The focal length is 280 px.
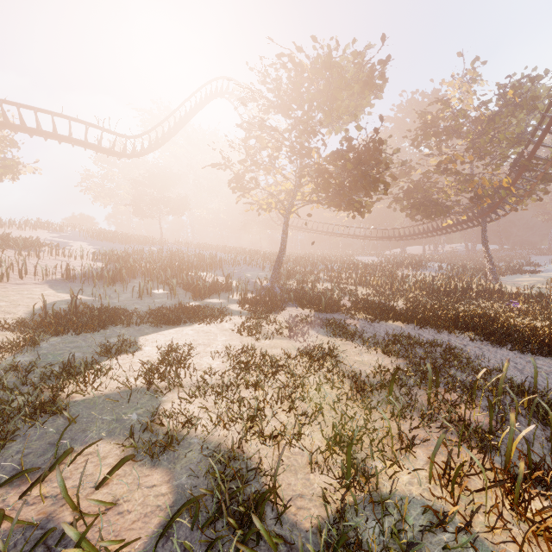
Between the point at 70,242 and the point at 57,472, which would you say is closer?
the point at 57,472

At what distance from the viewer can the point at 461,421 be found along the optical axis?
5.44 m

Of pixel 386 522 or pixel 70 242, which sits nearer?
pixel 386 522

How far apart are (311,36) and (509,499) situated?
18.1 metres

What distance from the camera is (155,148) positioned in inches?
940

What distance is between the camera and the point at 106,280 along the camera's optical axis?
54.5 ft

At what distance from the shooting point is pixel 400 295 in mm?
19781

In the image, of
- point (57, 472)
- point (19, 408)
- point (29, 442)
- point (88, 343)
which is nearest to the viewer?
point (57, 472)

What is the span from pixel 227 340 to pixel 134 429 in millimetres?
4829

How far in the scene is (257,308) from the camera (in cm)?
1370

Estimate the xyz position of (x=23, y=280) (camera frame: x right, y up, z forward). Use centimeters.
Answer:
(-1333, -25, 1459)

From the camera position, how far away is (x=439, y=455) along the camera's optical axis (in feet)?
15.4

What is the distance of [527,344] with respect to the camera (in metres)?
9.84

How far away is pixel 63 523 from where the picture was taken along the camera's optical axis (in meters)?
2.76

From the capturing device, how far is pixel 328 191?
15.9 meters

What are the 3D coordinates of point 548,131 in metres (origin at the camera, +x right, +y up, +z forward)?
(19.43, 10.31, 19.70)

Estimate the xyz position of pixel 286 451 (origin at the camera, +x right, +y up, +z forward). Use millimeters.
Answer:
(184, -2993, 4707)

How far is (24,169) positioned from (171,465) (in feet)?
95.3

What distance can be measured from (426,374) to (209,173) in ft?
175

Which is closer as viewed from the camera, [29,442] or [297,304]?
[29,442]

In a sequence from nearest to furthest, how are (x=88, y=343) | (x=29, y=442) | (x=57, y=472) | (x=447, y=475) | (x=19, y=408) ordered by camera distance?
(x=57, y=472), (x=447, y=475), (x=29, y=442), (x=19, y=408), (x=88, y=343)

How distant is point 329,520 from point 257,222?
161 ft

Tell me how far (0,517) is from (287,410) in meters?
4.34
